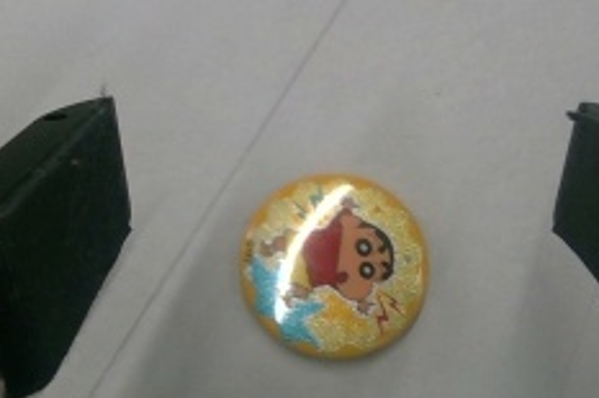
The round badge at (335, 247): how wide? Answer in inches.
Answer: 1.7
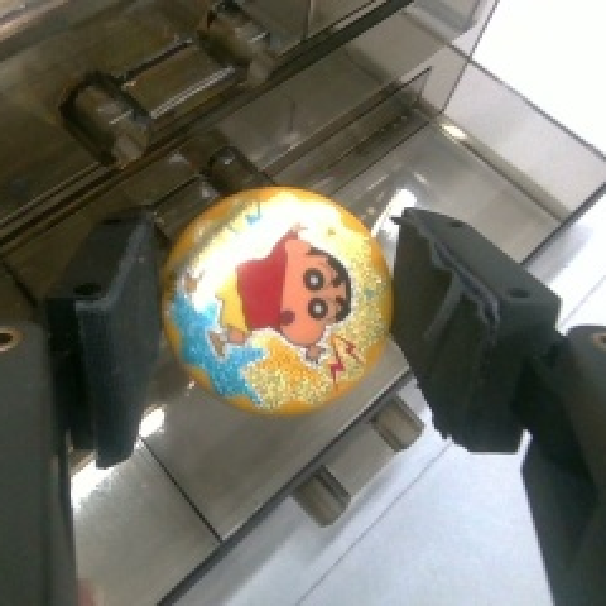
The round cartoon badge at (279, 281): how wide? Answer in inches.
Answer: 1.5
